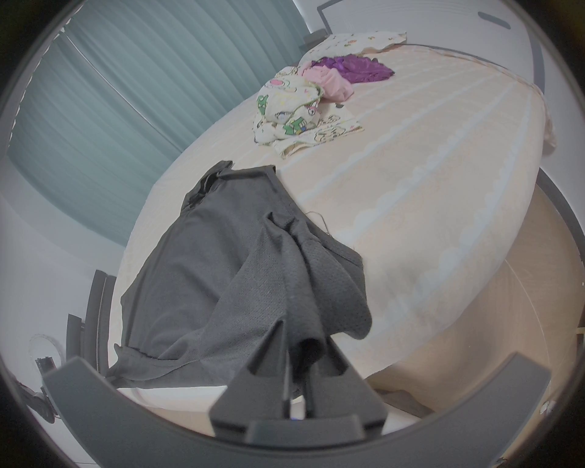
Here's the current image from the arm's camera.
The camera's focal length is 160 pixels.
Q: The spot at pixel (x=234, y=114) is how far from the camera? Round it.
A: 29 inches
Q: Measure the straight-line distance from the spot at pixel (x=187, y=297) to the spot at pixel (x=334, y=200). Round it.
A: 9 inches
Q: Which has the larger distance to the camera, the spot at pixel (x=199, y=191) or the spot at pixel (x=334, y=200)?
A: the spot at pixel (x=199, y=191)
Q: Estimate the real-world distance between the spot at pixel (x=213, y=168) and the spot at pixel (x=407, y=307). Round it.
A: 16 inches
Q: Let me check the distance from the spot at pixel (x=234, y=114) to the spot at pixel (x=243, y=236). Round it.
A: 36 inches
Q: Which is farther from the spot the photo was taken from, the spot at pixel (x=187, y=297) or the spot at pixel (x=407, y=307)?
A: the spot at pixel (x=187, y=297)
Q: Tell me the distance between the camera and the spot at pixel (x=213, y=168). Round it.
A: 13 inches
